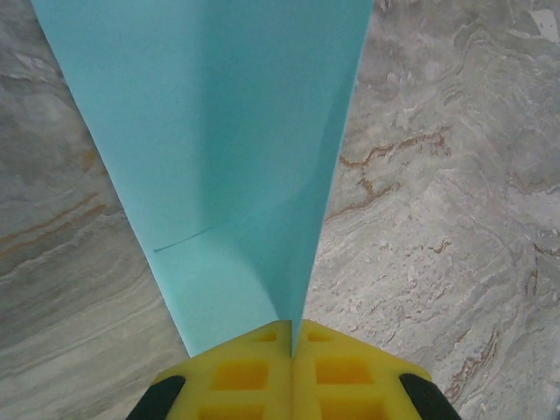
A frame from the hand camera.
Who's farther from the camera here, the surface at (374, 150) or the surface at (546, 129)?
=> Out of the surface at (374, 150) and the surface at (546, 129), the one further from the camera is the surface at (546, 129).
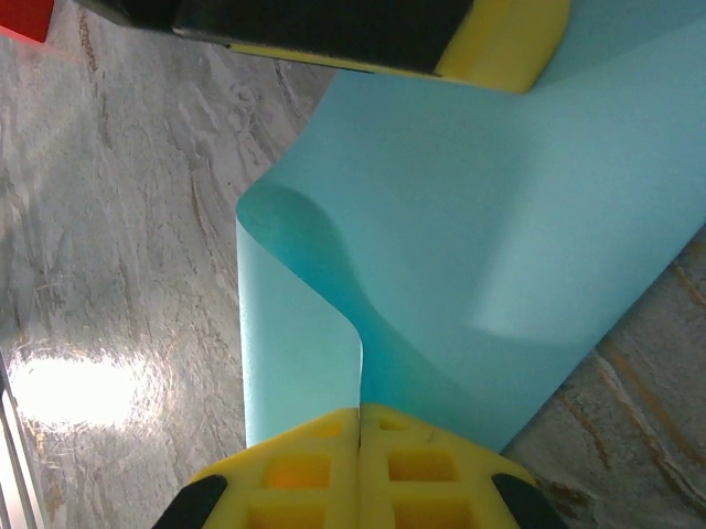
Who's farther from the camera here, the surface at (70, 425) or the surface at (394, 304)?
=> Out of the surface at (70, 425) and the surface at (394, 304), the one further from the camera is the surface at (70, 425).
